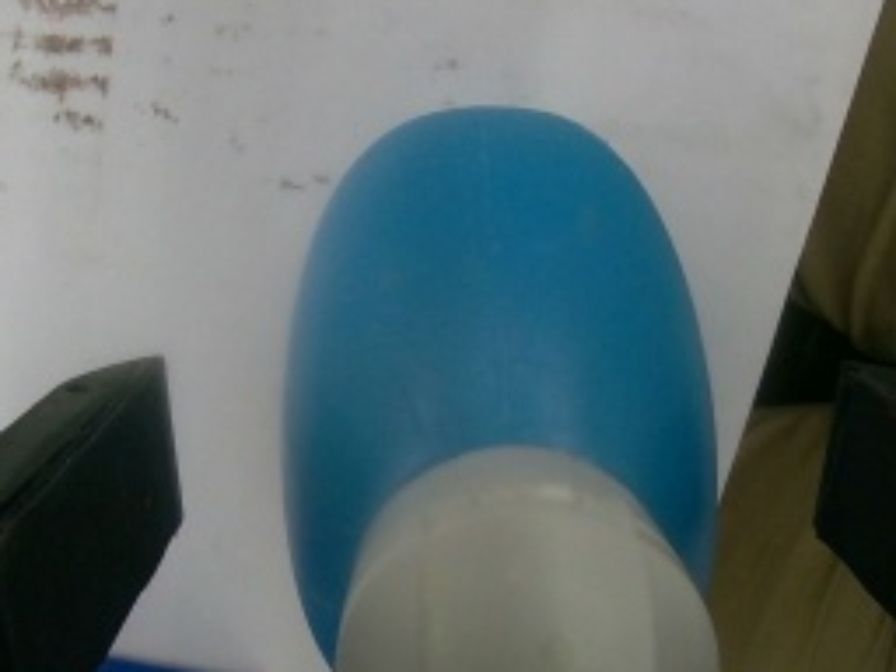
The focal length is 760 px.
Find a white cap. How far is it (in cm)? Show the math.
Pixel: (530, 649)
Endpoints: (348, 605), (701, 605)
Span in the image = 701 − 348 = 353 px
Actual span ≈ 2.9 cm
Depth = focal length × actual span / span in the image = 760 × 2.9 / 353 = 6.2 cm
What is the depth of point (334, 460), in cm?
8.1
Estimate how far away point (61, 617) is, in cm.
7.2
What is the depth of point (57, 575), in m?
0.071
